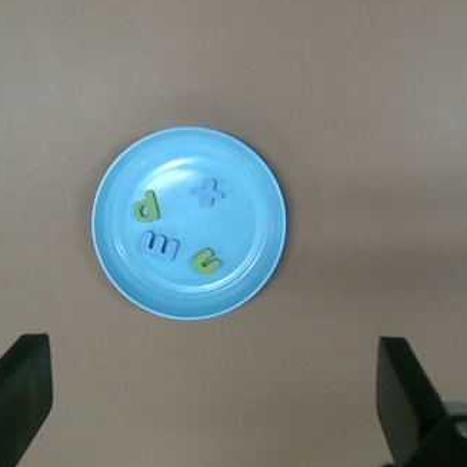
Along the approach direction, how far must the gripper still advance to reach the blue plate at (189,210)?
around 16.7in
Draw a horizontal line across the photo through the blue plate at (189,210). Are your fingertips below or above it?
below
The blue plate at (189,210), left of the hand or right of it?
left
